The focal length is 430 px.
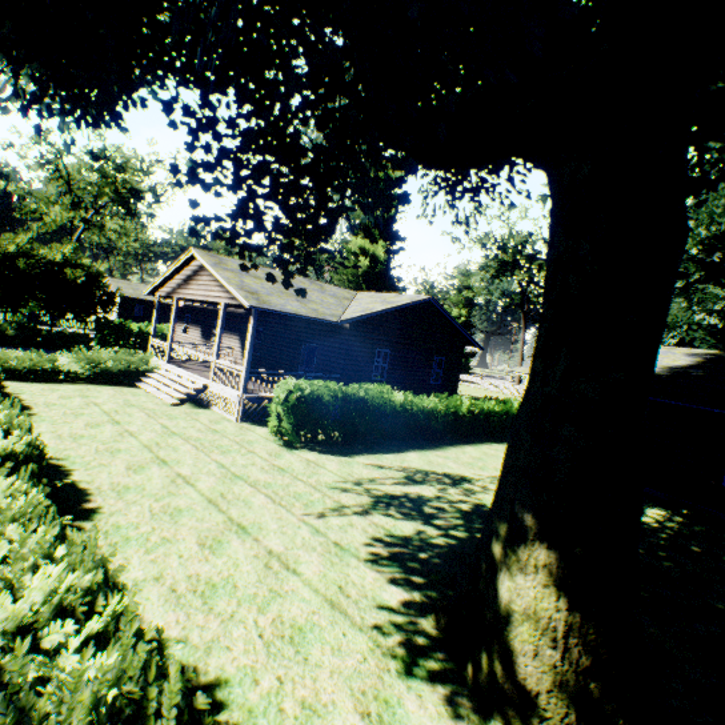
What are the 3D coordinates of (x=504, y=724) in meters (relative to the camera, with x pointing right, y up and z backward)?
(1.57, -4.00, -4.90)

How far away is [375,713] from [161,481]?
276 inches

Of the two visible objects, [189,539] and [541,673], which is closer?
[541,673]

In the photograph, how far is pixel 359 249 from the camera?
116 ft

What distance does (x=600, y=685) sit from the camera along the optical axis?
4777mm

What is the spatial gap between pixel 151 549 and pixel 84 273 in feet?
91.3

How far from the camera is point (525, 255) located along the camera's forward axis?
153 feet

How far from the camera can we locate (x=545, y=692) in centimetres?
479

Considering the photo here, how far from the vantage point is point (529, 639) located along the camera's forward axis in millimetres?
4873

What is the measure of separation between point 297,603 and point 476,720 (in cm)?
270

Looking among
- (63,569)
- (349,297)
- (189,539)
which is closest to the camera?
(63,569)

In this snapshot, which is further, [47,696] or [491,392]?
[491,392]

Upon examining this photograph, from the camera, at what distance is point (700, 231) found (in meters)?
24.4

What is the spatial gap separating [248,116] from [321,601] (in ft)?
28.5

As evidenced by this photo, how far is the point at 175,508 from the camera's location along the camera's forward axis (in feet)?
28.3

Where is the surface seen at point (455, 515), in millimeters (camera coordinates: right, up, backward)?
(2291, -3779, -10793)

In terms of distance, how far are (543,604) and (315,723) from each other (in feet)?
8.92

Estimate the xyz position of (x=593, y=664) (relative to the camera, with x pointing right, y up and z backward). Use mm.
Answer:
(2497, -3258, -4772)

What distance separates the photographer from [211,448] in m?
12.8

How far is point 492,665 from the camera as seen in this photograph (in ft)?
16.7

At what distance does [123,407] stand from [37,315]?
3505 centimetres

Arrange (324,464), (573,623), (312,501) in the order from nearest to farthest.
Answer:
(573,623) < (312,501) < (324,464)
